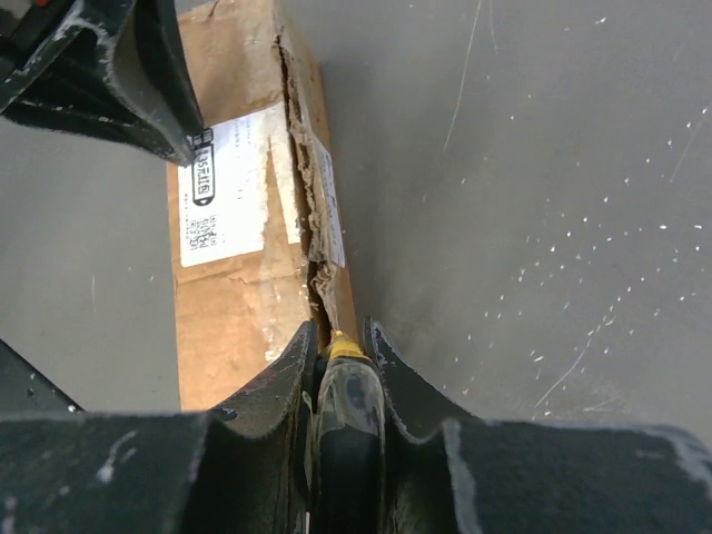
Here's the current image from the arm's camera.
Input: Looking at this photo, is point (x=665, y=68) or point (x=39, y=411) farther from where the picture was taken?
Output: Point (x=39, y=411).
Input: Depth check: is point (x=605, y=307) in front of point (x=111, y=382) from the camera's point of view? Write 1 for yes and 0 for no.
Output: 1
Input: Is the distance from the camera to point (x=365, y=304) smaller than the distance from the camera to point (x=228, y=417)? Write 1 for yes and 0 for no.
Output: 0
